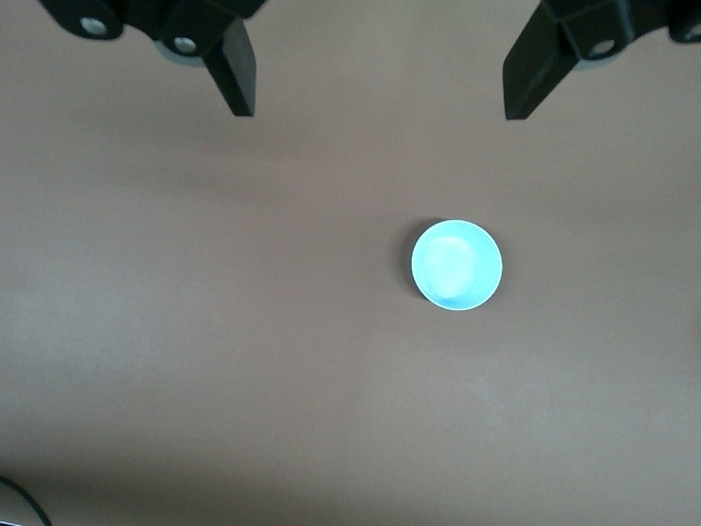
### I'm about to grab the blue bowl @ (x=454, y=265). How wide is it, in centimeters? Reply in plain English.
Probably around 12.2 centimeters.

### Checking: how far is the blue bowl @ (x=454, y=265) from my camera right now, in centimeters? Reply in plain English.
The camera is 59.6 centimeters from the blue bowl @ (x=454, y=265).

